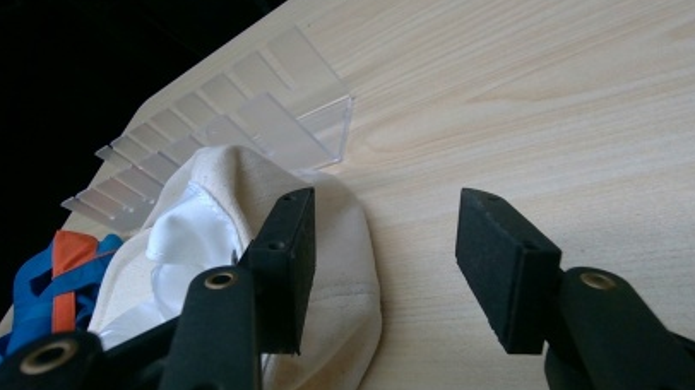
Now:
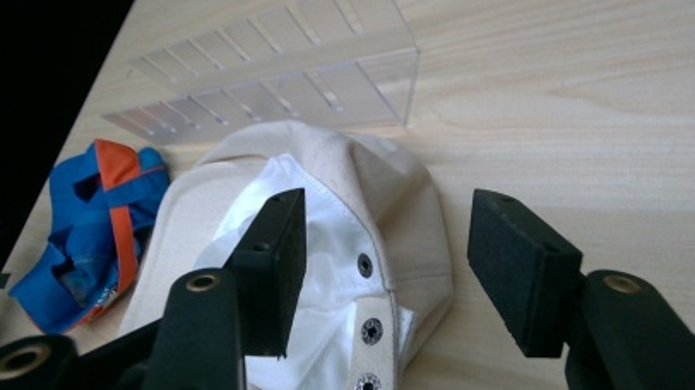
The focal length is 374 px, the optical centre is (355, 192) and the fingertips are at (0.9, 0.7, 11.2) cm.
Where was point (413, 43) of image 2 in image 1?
[347, 92]
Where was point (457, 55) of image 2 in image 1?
[386, 92]
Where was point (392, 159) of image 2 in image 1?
[304, 177]
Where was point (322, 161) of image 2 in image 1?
[208, 171]
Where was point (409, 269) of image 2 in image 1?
[321, 287]
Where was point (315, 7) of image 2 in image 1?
[249, 69]
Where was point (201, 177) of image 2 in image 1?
[142, 243]
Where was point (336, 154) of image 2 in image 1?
[216, 158]
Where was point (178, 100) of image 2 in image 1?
[125, 170]
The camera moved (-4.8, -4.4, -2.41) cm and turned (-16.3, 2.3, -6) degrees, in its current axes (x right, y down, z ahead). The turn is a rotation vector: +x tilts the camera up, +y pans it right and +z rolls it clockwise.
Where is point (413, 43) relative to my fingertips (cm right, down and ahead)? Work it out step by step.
Match in image 1: (347, 92)
Lens distortion: small
With the camera's turn undone = (347, 92) rotated by (16.3, -2.3, 6) degrees = (348, -36)
Disparity in y = -36 - 43 = -79 px
Pixels from centre = -36 - 192 = -228 px
Depth = (focal length · move down - pixels from centre · move ahead) / disparity = (374 · (-4.4) - (-228) · (-2.41)) / (-79) = (-1645.6 - 549.48) / (-79) = -2195.08 / (-79) = 27.8 cm
Right of the camera = (x - centre x) · depth / focal length = (413 - 355) · 27.8 / 374 = 4.3 cm
Down from the camera = (y - centre y) · depth / focal length = (43 - 192) · 27.8 / 374 = -11.1 cm
Offset = (right, down, depth) - fingertips = (4.3, -11.1, 27.8) - (0.9, 0.7, 11.2) = (3.4, -11.8, 16.6) cm
Between the fingers? no
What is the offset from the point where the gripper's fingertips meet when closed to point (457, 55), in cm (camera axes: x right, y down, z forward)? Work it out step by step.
Match in image 1: (386, 92)
Lens distortion: small
With the camera's turn undone = (386, 92) rotated by (16.3, -2.3, 6) degrees = (391, -31)
Disparity in y = -31 - 55 = -86 px
Pixels from centre = -31 - 192 = -223 px
Depth = (focal length · move down - pixels from centre · move ahead) / disparity = (374 · (-4.4) - (-223) · (-2.41)) / (-86) = (-1645.6 - 537.43) / (-86) = -2183.03 / (-86) = 25.4 cm
Right of the camera = (x - centre x) · depth / focal length = (457 - 355) · 25.4 / 374 = 6.9 cm
Down from the camera = (y - centre y) · depth / focal length = (55 - 192) · 25.4 / 374 = -9.3 cm
Offset = (right, down, depth) - fingertips = (6.9, -9.3, 25.4) - (0.9, 0.7, 11.2) = (6.0, -10.0, 14.2) cm
Between the fingers? no
